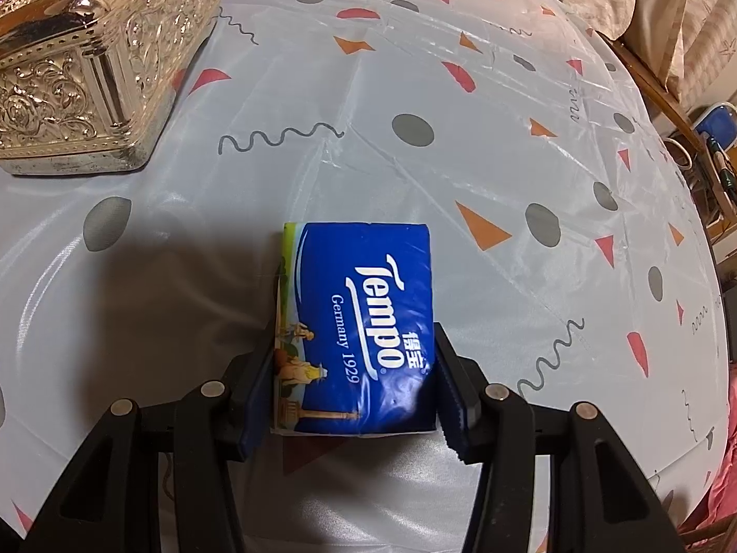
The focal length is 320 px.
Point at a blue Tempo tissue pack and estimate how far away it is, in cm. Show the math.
Location: (353, 344)
Endpoints: (276, 328), (433, 330)
Span in pixels = sqrt((433 - 276)^2 + (330 - 328)^2) = 157 px
Real span ≈ 5.0 cm
Distance = focal length * real span / span in pixels = 320 * 5.0 / 157 = 10.2 cm
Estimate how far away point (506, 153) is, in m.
0.198
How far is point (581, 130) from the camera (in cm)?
24.3
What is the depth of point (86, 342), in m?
0.095
